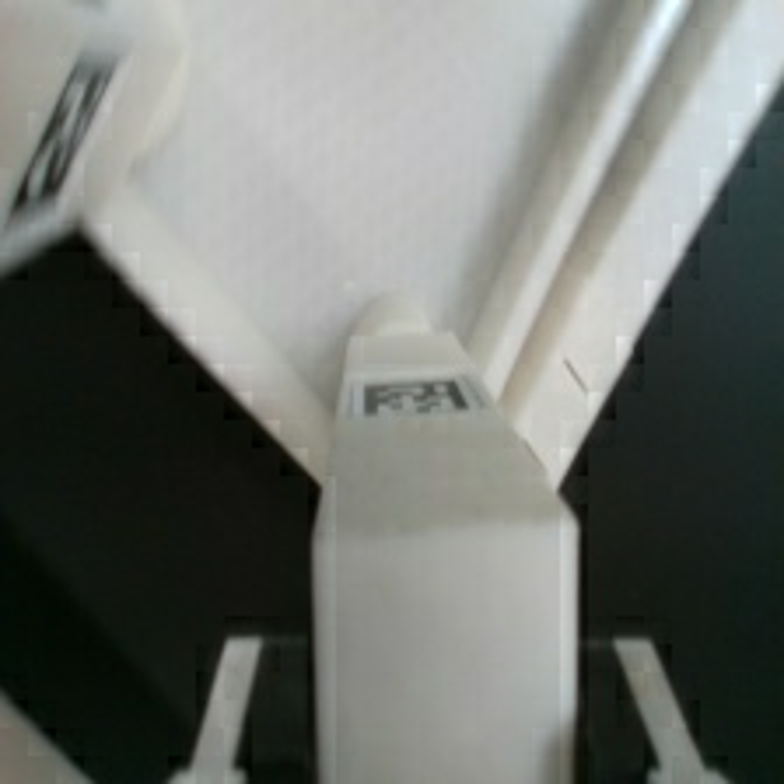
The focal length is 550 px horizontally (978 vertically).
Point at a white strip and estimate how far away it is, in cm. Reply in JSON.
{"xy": [635, 50], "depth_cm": 18.3}
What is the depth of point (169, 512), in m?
0.20
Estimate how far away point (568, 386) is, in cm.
18.0
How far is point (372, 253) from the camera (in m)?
0.19
